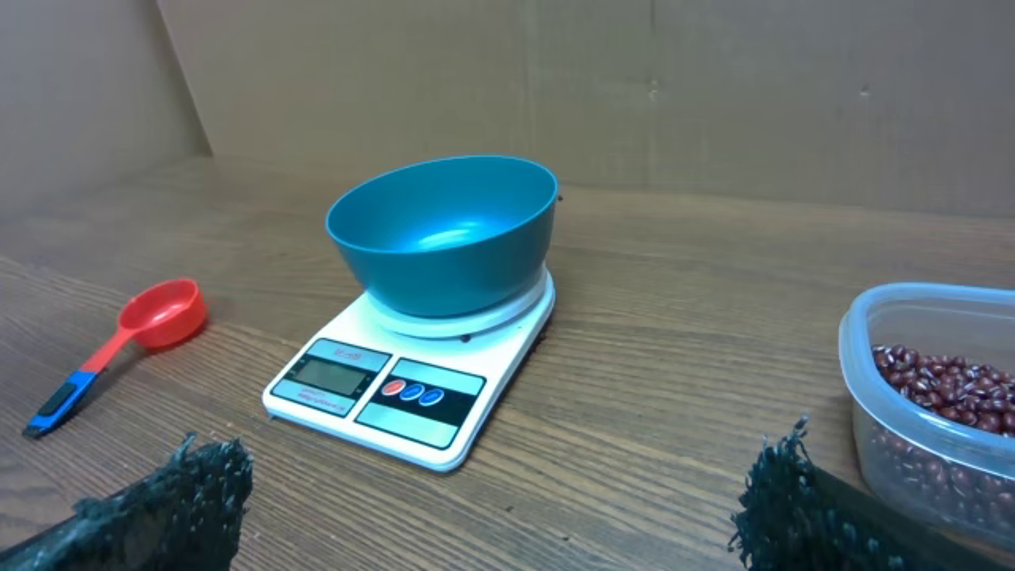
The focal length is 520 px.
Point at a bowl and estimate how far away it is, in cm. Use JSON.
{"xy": [441, 227], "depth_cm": 45.3}
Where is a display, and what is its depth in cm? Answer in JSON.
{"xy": [333, 378], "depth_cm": 34.8}
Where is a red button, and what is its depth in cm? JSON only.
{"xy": [397, 386], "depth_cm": 33.1}
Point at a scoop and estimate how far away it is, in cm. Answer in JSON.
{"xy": [164, 314], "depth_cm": 44.8}
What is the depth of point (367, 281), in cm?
34.4
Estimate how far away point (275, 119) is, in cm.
85.1
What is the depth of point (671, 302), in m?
0.41
